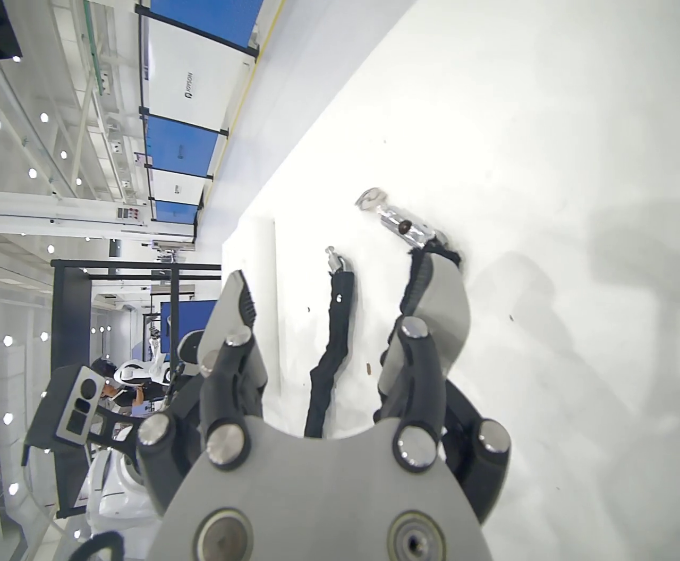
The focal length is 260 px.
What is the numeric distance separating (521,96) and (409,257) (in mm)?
123

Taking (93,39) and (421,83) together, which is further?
(93,39)

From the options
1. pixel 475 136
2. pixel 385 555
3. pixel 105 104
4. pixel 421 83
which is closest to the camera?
pixel 385 555

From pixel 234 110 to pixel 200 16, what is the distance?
1063mm

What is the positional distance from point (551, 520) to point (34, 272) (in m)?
6.94

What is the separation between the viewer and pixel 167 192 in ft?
13.78

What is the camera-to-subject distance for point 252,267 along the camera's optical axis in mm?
426

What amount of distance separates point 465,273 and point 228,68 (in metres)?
3.57

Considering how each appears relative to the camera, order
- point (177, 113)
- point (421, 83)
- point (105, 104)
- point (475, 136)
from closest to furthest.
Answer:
1. point (475, 136)
2. point (421, 83)
3. point (177, 113)
4. point (105, 104)

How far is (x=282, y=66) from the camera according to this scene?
85.86 inches

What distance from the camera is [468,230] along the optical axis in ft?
0.54

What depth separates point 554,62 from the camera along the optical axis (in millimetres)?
119

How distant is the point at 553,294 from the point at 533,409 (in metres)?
0.06

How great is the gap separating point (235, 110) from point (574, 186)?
394.4 cm

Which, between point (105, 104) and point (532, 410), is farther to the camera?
point (105, 104)

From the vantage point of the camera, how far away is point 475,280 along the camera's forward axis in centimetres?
15.8

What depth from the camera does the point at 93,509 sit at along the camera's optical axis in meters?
0.27

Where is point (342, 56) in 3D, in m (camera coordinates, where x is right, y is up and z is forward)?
(0.108, 1.258, 1.409)

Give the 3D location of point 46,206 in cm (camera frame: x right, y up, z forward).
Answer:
(-393.9, 97.5, 344.7)

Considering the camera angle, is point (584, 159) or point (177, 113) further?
point (177, 113)

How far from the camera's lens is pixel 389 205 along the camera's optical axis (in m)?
0.22

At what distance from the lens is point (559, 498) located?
11.2cm

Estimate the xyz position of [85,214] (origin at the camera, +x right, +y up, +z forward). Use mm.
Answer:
(-3575, 904, 3727)
